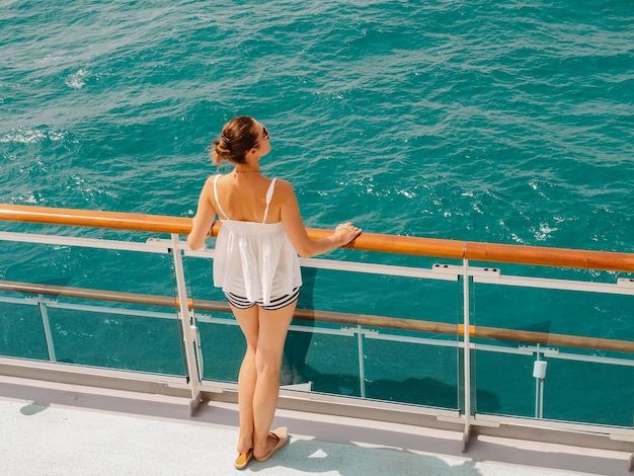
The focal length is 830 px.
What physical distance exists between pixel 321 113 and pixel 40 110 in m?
8.73

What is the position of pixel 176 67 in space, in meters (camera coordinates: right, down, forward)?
(-4.52, -5.50, 26.83)

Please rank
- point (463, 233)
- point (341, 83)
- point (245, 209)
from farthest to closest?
1. point (341, 83)
2. point (463, 233)
3. point (245, 209)

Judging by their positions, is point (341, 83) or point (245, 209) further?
point (341, 83)

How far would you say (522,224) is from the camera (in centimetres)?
1827

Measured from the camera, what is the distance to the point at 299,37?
91.6ft

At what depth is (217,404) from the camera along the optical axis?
4477 millimetres

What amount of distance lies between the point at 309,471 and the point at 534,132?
18867 millimetres

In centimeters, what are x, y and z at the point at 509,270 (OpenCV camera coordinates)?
(411, 70, 1773)

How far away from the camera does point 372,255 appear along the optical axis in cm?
1886

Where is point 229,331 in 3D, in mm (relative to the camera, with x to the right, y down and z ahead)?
(-452, 484, 4301)

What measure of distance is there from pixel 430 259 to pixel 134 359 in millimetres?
13782

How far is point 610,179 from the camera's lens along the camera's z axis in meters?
19.4

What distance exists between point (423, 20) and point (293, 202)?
25997mm

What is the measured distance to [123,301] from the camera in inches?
173

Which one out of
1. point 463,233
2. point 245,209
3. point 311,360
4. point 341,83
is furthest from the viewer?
point 341,83

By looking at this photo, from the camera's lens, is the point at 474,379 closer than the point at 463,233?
Yes

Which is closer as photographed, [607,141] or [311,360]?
[311,360]

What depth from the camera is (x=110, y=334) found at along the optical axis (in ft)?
14.8

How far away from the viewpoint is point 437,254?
3.70 m

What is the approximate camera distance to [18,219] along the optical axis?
4230 millimetres

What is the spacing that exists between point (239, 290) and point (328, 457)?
3.13ft

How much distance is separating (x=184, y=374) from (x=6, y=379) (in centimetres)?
109
